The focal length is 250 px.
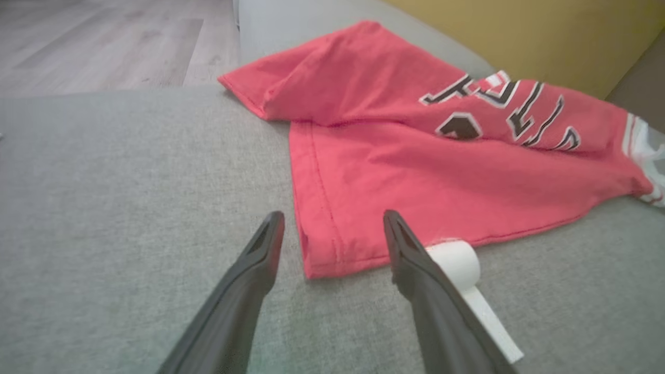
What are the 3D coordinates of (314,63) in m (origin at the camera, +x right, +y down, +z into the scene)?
(-0.012, -0.093, 0.173)

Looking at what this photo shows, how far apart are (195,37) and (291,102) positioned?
172.8cm

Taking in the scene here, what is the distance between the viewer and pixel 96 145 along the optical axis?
0.166m

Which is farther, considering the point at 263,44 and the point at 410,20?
the point at 410,20

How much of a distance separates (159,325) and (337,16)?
0.701 m

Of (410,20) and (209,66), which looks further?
(209,66)

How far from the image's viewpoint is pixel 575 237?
155 millimetres

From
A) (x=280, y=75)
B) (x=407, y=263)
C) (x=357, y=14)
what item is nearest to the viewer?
(x=407, y=263)

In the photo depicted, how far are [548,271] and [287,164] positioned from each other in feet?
0.542

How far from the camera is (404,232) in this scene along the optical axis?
0.092m

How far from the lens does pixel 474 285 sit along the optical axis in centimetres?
12.3

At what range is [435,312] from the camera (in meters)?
0.066

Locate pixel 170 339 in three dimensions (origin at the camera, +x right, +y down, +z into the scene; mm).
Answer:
(-62, 53, 94)

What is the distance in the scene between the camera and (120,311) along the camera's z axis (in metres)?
0.098

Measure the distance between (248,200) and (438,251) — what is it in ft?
0.340

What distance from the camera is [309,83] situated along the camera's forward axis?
173 millimetres

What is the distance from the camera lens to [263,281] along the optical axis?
0.259 ft

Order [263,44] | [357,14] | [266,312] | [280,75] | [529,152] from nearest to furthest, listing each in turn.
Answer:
[266,312] < [529,152] < [280,75] < [263,44] < [357,14]

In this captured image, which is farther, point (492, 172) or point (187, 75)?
point (187, 75)

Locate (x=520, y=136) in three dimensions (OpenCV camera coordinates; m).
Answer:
(0.142, -0.047, 0.189)

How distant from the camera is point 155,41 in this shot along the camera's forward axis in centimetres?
133.7

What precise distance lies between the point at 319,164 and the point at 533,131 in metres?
0.169

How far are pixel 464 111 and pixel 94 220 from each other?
0.748 ft
